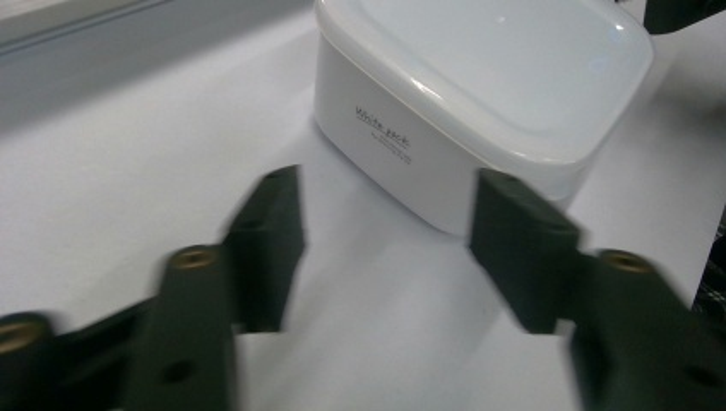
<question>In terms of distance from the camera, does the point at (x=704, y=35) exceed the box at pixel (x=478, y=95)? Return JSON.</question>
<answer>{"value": true}</answer>
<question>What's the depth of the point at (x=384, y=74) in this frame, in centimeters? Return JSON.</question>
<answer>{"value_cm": 11.8}</answer>
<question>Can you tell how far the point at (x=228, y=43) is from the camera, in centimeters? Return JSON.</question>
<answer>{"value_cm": 20.0}</answer>
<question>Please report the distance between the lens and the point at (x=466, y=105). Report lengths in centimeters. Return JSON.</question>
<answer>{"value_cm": 11.4}</answer>
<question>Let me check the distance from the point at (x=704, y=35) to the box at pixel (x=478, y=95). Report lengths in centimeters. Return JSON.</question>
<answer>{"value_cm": 35.7}</answer>
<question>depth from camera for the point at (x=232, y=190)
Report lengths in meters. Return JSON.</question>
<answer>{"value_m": 0.155}</answer>
